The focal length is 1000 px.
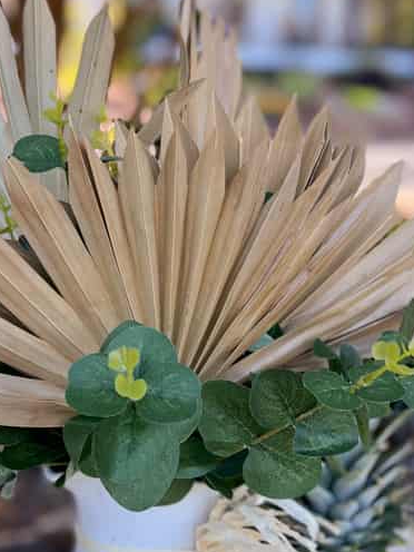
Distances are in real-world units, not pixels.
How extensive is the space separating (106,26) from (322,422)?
1.07ft

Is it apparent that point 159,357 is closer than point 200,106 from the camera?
Yes

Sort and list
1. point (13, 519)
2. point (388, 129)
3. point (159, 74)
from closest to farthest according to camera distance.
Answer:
point (13, 519)
point (159, 74)
point (388, 129)

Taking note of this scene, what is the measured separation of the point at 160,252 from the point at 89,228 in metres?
0.05

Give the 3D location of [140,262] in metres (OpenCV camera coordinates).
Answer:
(-0.04, -0.01, 0.63)

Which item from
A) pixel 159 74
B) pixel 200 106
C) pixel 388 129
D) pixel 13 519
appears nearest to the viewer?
pixel 200 106

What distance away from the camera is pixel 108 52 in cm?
74

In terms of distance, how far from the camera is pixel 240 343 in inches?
26.0

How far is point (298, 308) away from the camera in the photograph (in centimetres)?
68

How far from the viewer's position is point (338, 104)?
8.84 metres

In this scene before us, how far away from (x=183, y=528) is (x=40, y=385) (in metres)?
0.16

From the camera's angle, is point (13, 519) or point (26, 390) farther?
point (13, 519)

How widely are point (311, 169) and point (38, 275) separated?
205mm

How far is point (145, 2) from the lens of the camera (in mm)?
2914

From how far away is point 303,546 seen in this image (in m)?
0.80

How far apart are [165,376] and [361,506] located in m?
0.31

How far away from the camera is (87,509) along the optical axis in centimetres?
73

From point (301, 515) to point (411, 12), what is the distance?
18.7m

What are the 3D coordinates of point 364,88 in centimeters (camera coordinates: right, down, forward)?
(225, -266, 1440)

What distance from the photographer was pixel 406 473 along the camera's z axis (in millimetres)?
976

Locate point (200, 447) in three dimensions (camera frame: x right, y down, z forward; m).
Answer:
(0.00, 0.11, 0.65)

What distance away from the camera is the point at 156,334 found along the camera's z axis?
560mm

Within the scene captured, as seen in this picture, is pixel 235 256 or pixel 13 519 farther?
pixel 13 519
